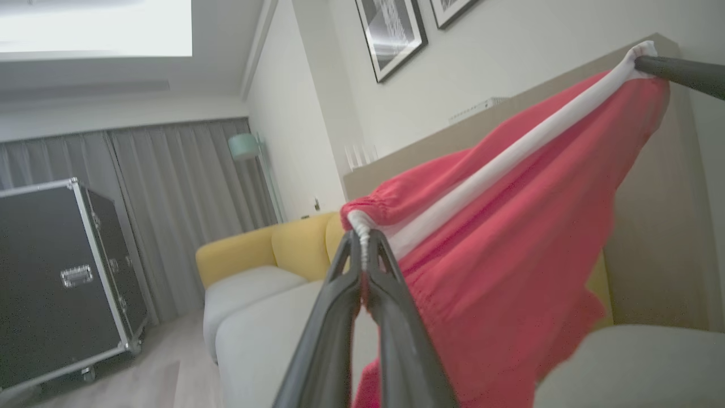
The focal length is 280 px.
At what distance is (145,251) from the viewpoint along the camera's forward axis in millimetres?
2779

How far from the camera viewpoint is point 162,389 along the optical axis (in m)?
1.43

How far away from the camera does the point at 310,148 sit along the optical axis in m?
2.12

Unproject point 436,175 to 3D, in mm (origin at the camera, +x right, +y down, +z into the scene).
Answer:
(41, -23, 155)

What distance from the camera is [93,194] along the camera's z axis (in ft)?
6.46

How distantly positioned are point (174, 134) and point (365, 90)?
2.44 meters

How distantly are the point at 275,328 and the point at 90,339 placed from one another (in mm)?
1717

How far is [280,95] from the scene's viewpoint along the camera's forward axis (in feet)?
7.75

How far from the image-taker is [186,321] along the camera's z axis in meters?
2.56

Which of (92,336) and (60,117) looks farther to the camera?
(60,117)

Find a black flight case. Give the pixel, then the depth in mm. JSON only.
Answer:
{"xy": [62, 289], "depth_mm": 1639}

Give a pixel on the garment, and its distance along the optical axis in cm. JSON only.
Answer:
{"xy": [510, 243], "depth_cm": 12.5}

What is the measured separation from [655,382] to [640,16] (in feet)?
3.12

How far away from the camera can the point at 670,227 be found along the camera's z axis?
0.61 meters

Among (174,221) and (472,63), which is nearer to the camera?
(472,63)

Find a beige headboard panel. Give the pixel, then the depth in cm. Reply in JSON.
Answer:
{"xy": [652, 226], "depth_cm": 63.3}

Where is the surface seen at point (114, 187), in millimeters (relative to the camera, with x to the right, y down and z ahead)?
(-2499, -299, 2702)

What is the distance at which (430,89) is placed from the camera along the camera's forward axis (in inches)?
55.08

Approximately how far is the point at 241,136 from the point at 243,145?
9.8cm

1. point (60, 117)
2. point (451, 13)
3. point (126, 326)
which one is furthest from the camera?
point (60, 117)
